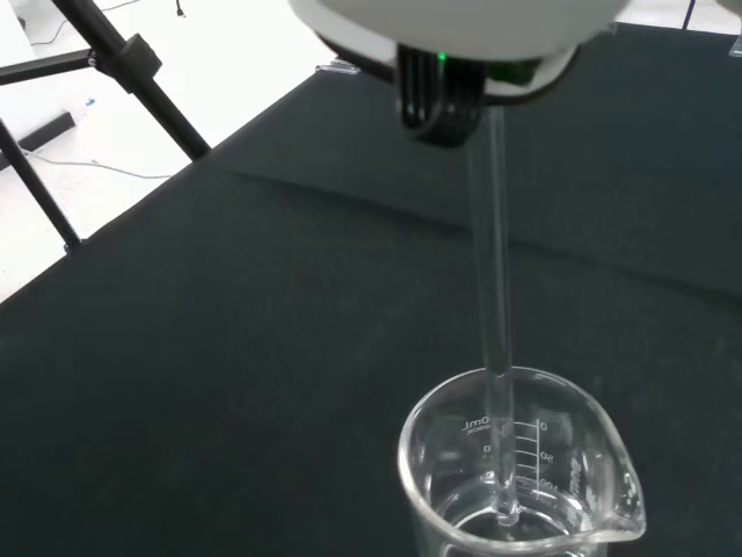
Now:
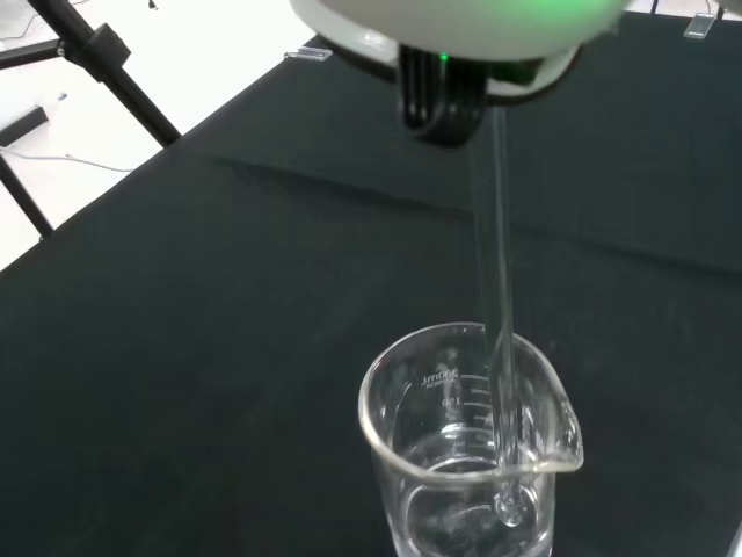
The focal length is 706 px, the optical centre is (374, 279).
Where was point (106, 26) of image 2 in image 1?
[137, 36]
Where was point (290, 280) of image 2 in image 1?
[318, 303]
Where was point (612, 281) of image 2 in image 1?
[659, 315]
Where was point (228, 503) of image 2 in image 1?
[251, 542]
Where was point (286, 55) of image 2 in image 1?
[318, 67]
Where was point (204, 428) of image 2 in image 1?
[227, 460]
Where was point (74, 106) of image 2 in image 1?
[102, 112]
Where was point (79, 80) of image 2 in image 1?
[109, 90]
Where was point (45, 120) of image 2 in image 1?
[73, 125]
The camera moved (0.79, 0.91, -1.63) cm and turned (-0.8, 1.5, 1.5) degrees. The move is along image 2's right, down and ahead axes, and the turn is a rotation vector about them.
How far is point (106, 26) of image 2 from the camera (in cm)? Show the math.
Match in image 1: (137, 36)
Lens distortion: small
Corrected for the turn = (137, 36) rotated by (0.8, -1.5, -1.5) degrees = (108, 29)
Shift in y = 29 - 26 = 3 px, too small to triangulate
Depth ≈ 56.0 cm
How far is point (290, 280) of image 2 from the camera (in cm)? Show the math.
Match in image 1: (318, 303)
Lens distortion: small
Corrected for the turn = (318, 303) rotated by (0.8, -1.5, -1.5) degrees = (300, 295)
Shift in y = 295 - 280 = 15 px
Pixels from centre = 295 - 279 = 16 px
Depth = (focal length × move down - pixels from centre × move ahead) / shift = (706 × 0.91 - 16 × (-1.63)) / 15 = (642.46 - (-26.08)) / 15 = 668.54 / 15 = 44.6 cm
